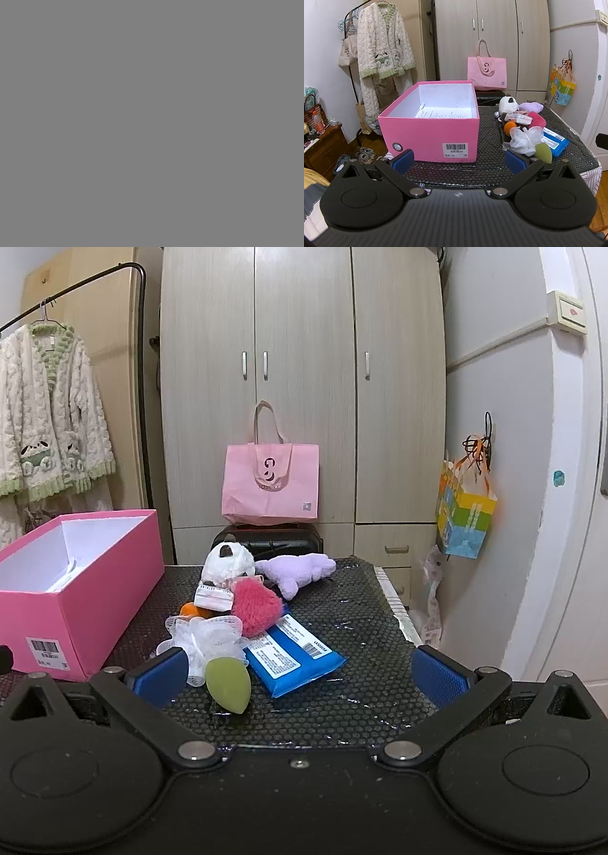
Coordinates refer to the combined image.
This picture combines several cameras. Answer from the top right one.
By my estimate, the spot at (434, 80) is 150 cm from the camera.
The distance from the camera to the cream cardigan at (383, 55) is 87 cm.
Out of the open pink box at (429, 133) and the pink tote bag at (487, 75), closest to the camera is the open pink box.
Taking depth into account, the pink tote bag at (487, 75) and the open pink box at (429, 133) are 93 cm apart.
The camera sees the spot at (429, 167) at a depth of 29 cm.
The camera sees the spot at (432, 115) at a depth of 50 cm.
The real-world distance between the spot at (455, 165) and the spot at (432, 115) is approximately 25 cm.
The camera's distance to the spot at (504, 66) comes out to 104 cm.
